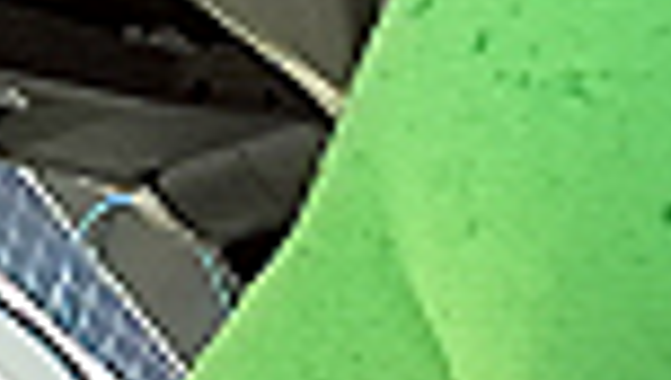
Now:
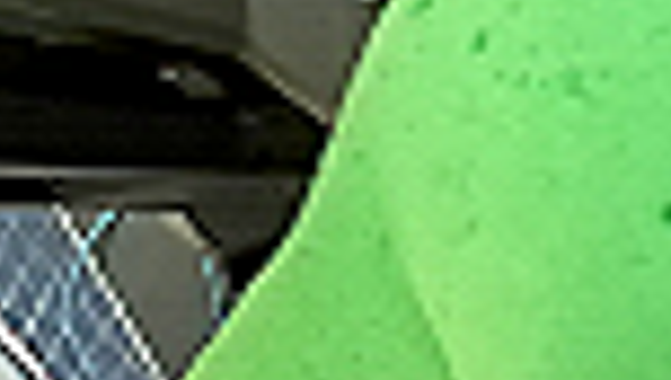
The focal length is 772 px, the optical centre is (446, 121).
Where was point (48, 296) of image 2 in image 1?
[64, 274]
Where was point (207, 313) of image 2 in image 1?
[212, 301]
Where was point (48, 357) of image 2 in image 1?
[77, 330]
